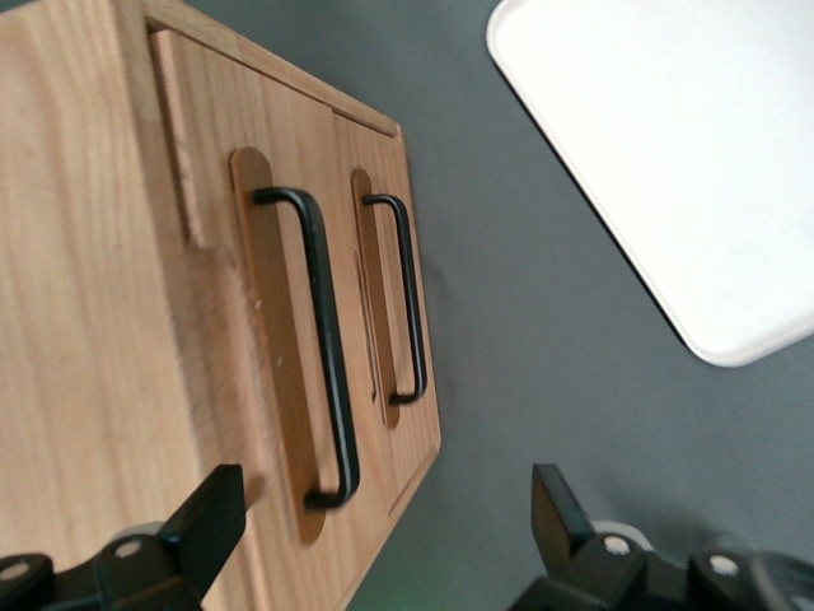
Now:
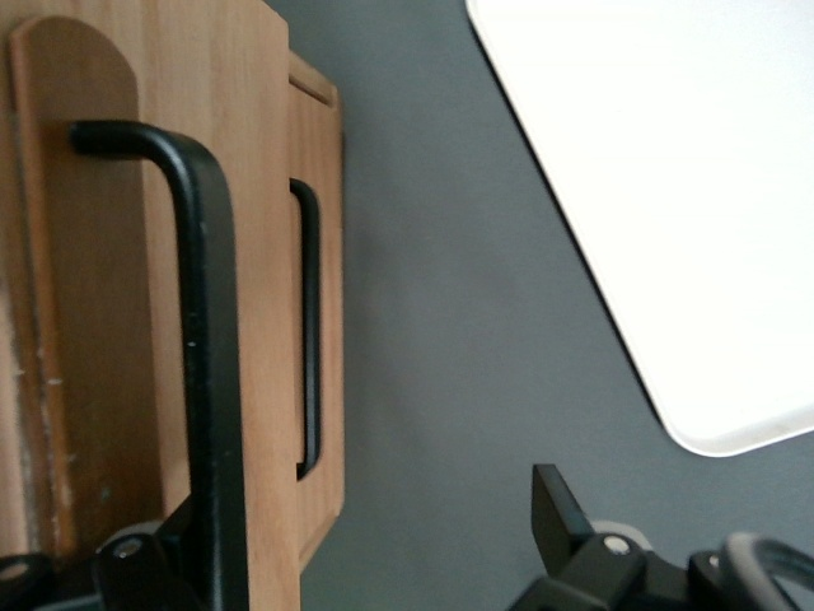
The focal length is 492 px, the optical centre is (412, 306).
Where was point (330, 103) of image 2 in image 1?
[396, 136]
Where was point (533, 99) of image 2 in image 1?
[548, 110]
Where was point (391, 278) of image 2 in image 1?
[456, 260]
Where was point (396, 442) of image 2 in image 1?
[475, 388]
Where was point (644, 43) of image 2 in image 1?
[628, 55]
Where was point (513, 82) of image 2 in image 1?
[531, 99]
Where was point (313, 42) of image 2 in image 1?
[377, 93]
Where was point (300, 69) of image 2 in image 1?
[373, 116]
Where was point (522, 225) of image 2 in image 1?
[552, 206]
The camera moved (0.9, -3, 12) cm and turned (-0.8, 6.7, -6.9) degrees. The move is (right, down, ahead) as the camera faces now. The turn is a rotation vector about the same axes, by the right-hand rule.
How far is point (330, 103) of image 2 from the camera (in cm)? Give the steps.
Same point in image 1: (396, 136)
Lens distortion: small
With the camera's turn undone = (396, 136) rotated by (0.8, -6.7, 6.9) degrees = (359, 123)
Shift in x = 359 - 330 = 29 px
Pixels from centre = 359 - 412 = -53 px
Depth = (focal length * move right - pixels from centre * move ahead) / shift = (492 * 0.9 - (-53) * 12) / 29 = (442.8 - (-636)) / 29 = 1078.8 / 29 = 37.2 cm
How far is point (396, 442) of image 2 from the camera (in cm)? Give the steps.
Same point in image 1: (475, 388)
Lens distortion: small
With the camera's turn undone = (475, 388) rotated by (0.8, -6.7, 6.9) degrees = (407, 384)
Shift in y = 384 - 442 = -58 px
Pixels from centre = 384 - 306 = 78 px
Depth = (focal length * move down - pixels from centre * move ahead) / shift = (492 * (-3) - 78 * 12) / (-58) = (-1476 - 936) / (-58) = -2412 / (-58) = 41.6 cm
